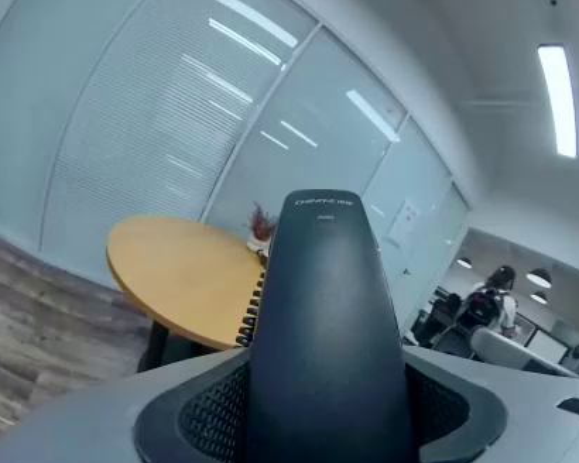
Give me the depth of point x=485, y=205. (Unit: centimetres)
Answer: 233.7 cm
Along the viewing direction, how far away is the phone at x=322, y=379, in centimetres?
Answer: 6.7 cm
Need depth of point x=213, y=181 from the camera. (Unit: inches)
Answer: 52.3 in
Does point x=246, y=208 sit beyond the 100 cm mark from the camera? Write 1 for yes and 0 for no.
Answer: 1
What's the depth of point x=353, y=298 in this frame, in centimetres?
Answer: 8.6 cm
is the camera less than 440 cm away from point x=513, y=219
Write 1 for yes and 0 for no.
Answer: 1
